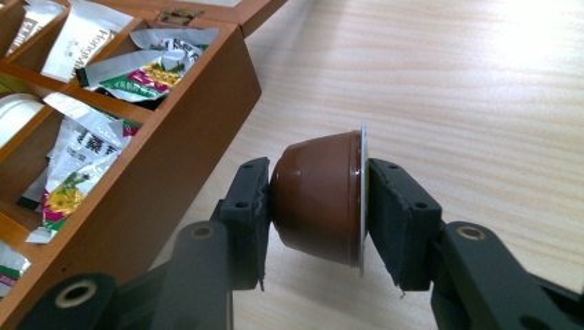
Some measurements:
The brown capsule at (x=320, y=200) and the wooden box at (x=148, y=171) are eight centimetres apart.
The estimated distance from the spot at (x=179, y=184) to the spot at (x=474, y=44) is nineteen centimetres.
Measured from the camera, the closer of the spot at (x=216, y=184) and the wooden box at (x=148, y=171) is the wooden box at (x=148, y=171).
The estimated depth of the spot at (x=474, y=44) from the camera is nineteen centimetres.
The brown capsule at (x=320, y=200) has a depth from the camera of nine centimetres.
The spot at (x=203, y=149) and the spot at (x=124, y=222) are five centimetres apart.
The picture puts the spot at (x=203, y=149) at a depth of sixteen centimetres.
